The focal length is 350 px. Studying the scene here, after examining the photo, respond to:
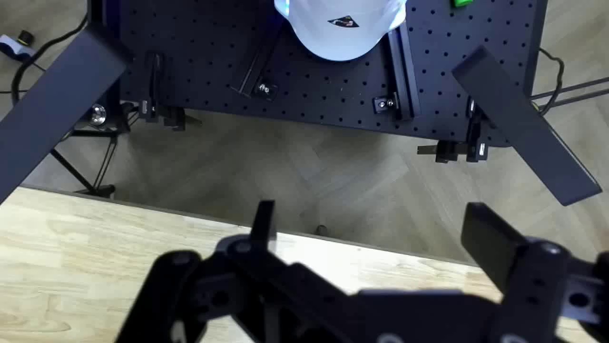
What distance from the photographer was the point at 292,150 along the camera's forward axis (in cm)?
135.8

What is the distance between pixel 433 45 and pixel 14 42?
142.9 cm

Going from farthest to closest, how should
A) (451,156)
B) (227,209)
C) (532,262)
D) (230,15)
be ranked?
(227,209)
(451,156)
(230,15)
(532,262)

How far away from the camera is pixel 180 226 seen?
0.651 metres

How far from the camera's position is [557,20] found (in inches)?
52.82

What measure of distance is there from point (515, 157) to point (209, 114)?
1.214m

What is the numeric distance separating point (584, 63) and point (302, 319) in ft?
5.685

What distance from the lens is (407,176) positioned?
54.25 inches

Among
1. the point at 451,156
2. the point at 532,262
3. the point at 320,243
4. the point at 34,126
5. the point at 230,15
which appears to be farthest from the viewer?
the point at 320,243

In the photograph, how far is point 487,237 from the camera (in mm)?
140

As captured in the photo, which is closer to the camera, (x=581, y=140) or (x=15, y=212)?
(x=15, y=212)

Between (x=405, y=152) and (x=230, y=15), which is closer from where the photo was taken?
(x=230, y=15)

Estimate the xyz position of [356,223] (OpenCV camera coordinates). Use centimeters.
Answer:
(20.0, 19.9, 138.6)

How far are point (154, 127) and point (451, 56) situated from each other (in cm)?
113.0

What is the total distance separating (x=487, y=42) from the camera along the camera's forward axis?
542mm

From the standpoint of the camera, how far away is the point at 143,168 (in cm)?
134.6

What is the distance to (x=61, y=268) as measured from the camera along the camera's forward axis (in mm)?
649

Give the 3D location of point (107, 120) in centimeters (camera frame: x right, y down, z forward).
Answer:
(-19.5, -5.2, 34.2)

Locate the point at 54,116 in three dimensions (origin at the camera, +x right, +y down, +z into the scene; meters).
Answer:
(-0.171, -0.038, 0.237)

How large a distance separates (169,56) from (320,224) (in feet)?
3.172

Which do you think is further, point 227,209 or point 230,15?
point 227,209

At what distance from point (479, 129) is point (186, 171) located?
3.597ft

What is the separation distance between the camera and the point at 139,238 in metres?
0.650
